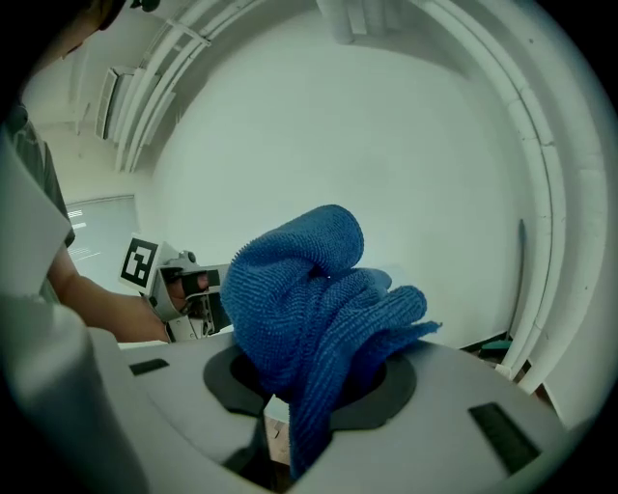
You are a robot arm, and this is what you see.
**Checking: how far is the spot at (199,239) from my camera right now? Report lengths in mm. Reply in plain English.**
Looks like 1113 millimeters.

**From this vantage point, how far off is the spot at (366,219)? Report lengths in mm. Reply in plain English.**
Maybe 629 millimeters.

**Work out how far the spot at (374,259) is from the camera's viewpoint. Report lengths in mm. Reply in plain English.**
That's 657 millimeters.

**quick check: the spot at (253,198) or the spot at (370,214) closer to cam? Reply in plain English.**
Looks like the spot at (370,214).

**Depth of the spot at (230,141) from the viewer? Report lengths in mm. Reply in plain English.**
Roughly 770 millimeters from the viewpoint.

